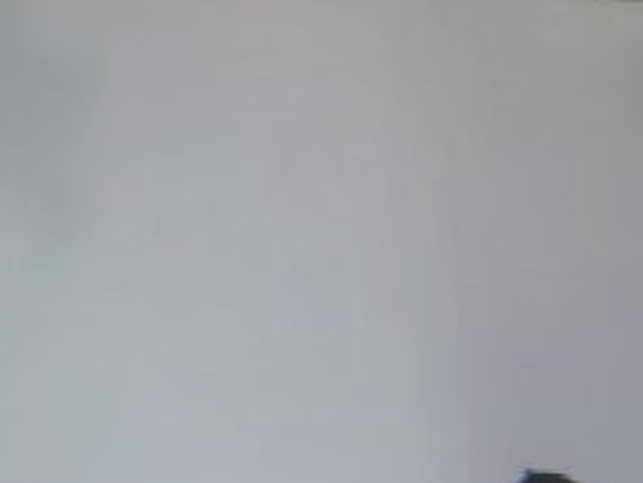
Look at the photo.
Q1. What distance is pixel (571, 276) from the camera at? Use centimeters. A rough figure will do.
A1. 36 centimeters.

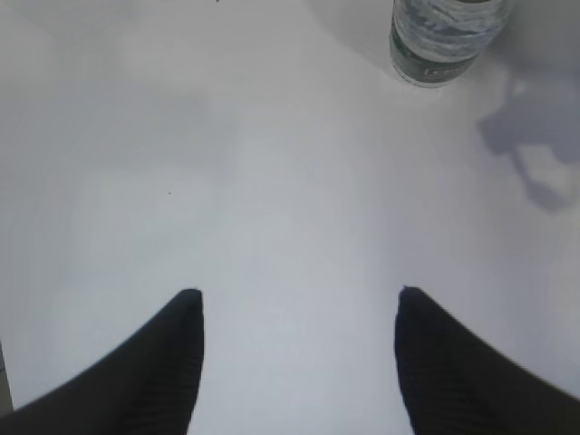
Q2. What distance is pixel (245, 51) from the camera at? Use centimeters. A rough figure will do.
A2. 36 centimeters.

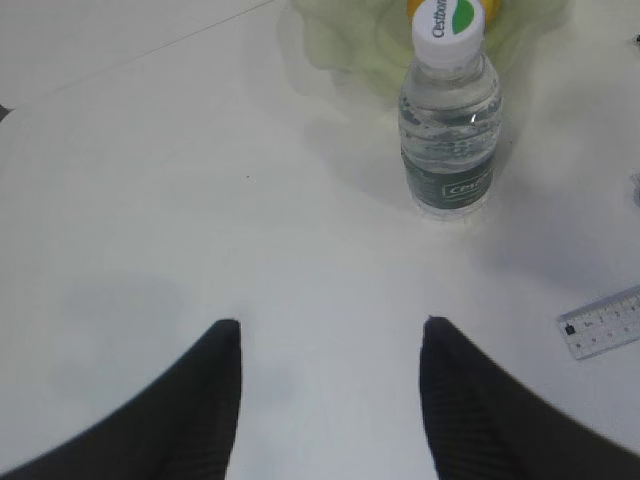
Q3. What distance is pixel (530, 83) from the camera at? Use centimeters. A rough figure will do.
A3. 40 centimeters.

